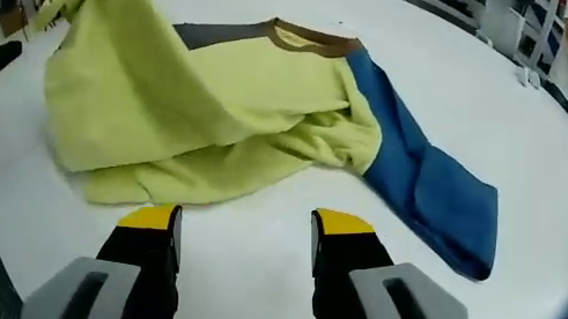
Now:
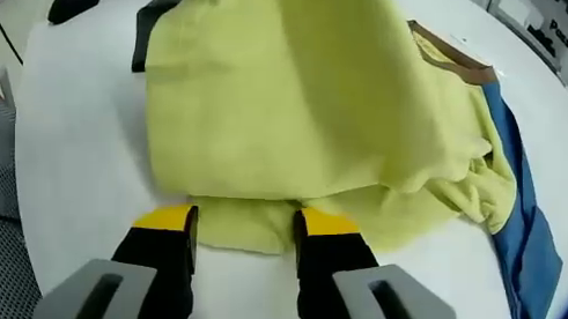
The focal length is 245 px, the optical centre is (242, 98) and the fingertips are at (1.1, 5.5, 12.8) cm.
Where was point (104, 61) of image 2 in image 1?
[28, 101]
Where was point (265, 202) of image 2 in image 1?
[134, 166]
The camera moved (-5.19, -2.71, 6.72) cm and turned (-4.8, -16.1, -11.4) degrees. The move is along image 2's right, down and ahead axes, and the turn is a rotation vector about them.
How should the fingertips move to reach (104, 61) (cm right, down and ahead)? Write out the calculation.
Match in image 1: (28, 101)
Lens distortion: too large to triangulate
Depth by eye ≈ 21.1 cm
Right of the camera ≈ -13.5 cm
Down from the camera ≈ -3.6 cm
Offset = (right, down, depth) - fingertips = (-13.5, -3.6, 21.1) - (1.1, 5.5, 12.8) = (-14.6, -9.1, 8.3) cm
If I closed now, would that point be between the fingertips? no
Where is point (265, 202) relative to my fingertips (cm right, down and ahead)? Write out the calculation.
Match in image 1: (134, 166)
Lens distortion: significant, but it mostly cancels in the depth
Corrected for the turn = (134, 166) rotated by (4.8, 16.1, 11.4) degrees = (202, 126)
Parallax in y = 126 - 202 = -76 px
Pixels from centre = 126 - 98 = 28 px
Depth = (focal length × move down - pixels from centre × move ahead) / parallax = (245 × (-2.71) - 28 × 6.72) / (-76) = (-663.95 - 188.16) / (-76) = -852.11 / (-76) = 11.2 cm
Right of the camera ≈ 1.1 cm
Down from the camera ≈ 5.1 cm
Offset = (right, down, depth) - fingertips = (1.1, 5.1, 11.2) - (1.1, 5.5, 12.8) = (0.0, -0.4, -1.6) cm
If I closed now, would that point be between the fingertips? yes
